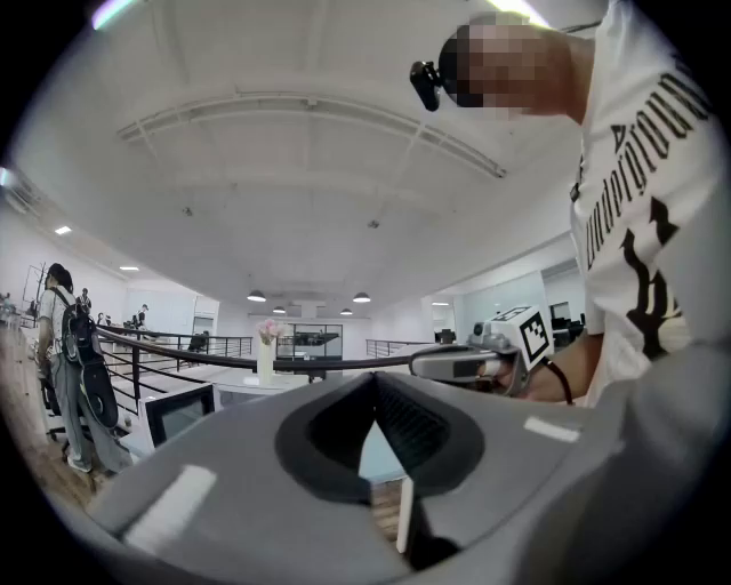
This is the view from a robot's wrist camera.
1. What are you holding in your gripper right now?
I don't appear to be holding anything in my gripper.
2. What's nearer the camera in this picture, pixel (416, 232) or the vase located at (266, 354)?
the vase located at (266, 354)
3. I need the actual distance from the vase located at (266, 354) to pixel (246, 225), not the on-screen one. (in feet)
12.5 ft
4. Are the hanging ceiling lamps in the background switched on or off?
The hanging lamps look switched on.
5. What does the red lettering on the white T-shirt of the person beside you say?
The lettering is black, not red; it reads "Underground".
